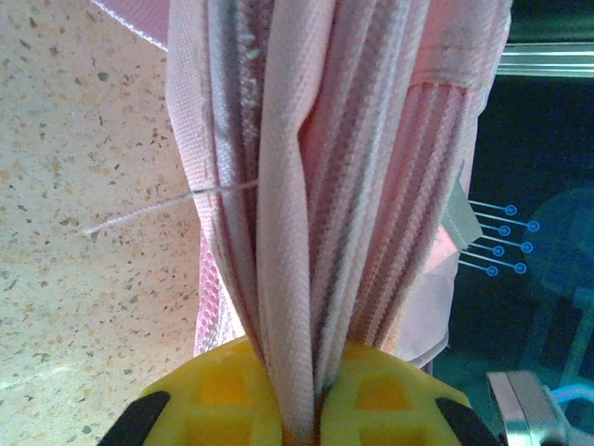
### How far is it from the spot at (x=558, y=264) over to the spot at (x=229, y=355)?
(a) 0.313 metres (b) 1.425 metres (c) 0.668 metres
(c) 0.668 metres

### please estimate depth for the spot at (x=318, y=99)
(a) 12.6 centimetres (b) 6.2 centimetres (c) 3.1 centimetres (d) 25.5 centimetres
(b) 6.2 centimetres

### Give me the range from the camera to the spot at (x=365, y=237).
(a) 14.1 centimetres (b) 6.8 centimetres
(b) 6.8 centimetres

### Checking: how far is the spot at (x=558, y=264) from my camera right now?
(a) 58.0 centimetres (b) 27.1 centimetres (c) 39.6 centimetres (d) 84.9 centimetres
(a) 58.0 centimetres

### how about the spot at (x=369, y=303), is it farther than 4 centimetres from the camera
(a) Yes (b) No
(a) Yes

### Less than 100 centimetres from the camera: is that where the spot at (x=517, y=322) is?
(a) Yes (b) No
(a) Yes

